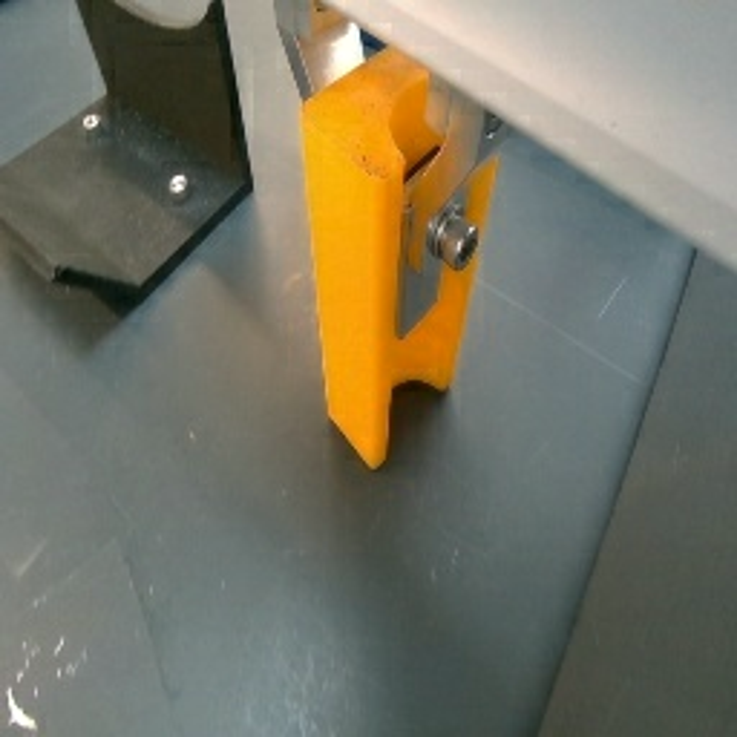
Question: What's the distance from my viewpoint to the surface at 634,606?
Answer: 0.134 m from the camera.

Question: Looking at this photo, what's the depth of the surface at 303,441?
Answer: It's roughly 0.181 m from the lens.

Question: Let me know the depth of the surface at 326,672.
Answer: 0.144 m from the camera.

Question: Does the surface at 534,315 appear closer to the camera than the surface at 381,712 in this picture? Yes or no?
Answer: No

